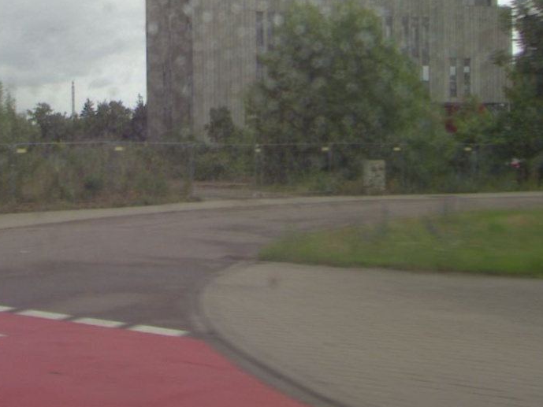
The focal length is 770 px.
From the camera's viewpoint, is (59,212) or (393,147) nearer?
(59,212)

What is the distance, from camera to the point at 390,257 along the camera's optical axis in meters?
12.1

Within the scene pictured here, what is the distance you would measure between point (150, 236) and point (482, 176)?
22637mm

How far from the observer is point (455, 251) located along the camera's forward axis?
11769 mm

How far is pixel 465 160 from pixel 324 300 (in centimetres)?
3068

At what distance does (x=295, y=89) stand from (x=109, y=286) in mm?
26389

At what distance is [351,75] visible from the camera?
35714 millimetres

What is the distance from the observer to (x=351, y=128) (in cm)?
3472

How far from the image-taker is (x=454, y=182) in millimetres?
33931

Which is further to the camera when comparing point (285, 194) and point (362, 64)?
point (362, 64)

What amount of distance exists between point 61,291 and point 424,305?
4.03 metres

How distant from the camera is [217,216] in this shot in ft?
68.9

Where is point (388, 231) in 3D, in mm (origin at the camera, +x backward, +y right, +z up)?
(-15473, 2148, -493)

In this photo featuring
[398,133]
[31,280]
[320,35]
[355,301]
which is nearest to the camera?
[355,301]

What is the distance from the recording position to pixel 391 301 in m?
8.79

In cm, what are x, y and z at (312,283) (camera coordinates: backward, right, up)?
(-999, 47, -95)

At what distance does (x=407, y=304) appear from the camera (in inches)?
339

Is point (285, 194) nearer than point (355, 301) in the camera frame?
No

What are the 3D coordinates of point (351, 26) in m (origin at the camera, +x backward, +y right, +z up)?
(-35.65, 3.47, 7.67)

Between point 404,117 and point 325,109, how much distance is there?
3.39 m

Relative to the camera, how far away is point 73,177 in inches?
1020

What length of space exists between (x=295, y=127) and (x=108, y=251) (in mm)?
23447

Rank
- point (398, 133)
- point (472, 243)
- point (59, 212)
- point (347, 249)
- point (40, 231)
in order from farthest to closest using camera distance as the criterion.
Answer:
1. point (398, 133)
2. point (59, 212)
3. point (40, 231)
4. point (472, 243)
5. point (347, 249)
